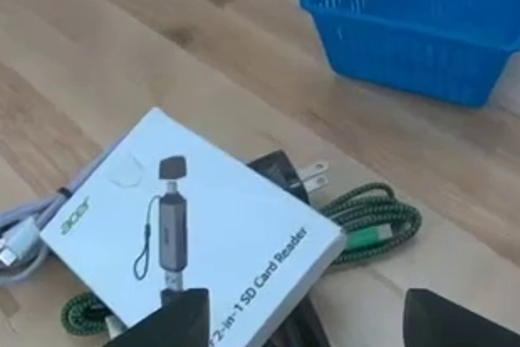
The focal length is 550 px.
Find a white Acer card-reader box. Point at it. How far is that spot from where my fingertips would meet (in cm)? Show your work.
Where the fingertips would meet: at (308, 307), depth ≈ 10.9 cm
White Acer card-reader box: at (175, 222), depth ≈ 23.6 cm
Forward = object depth - fingertip depth = 23.6 - 10.9 = 12.7 cm
Right of the fingertips ≈ -4.5 cm
Down from the fingertips ≈ -1.5 cm
Total distance = √(forward² + right² + down²) = √(12.7² + (-4.5)² + (-1.5)²) = 13.6 cm
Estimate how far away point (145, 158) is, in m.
0.26
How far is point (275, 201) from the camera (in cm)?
22.8
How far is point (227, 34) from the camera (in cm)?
36.8
